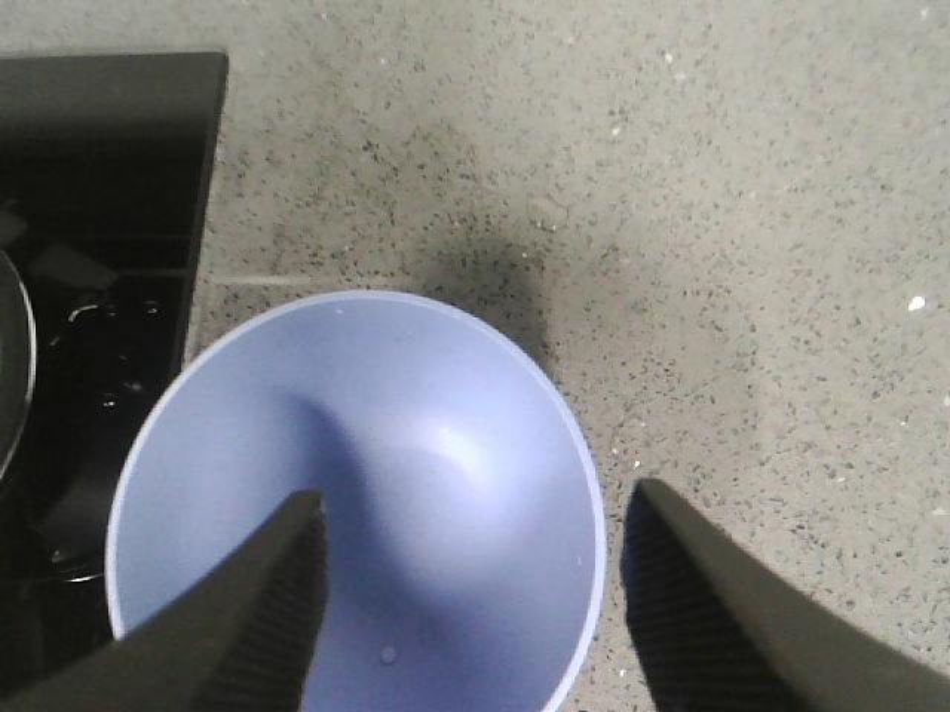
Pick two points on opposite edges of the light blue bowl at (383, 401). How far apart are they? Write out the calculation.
Actual size ≈ 14.7 cm
Edges: (115, 502), (600, 502)
Size in pixels = 600 - 115 = 485 px
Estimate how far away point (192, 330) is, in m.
0.316
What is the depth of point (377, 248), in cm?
31.7
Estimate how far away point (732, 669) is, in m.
0.076
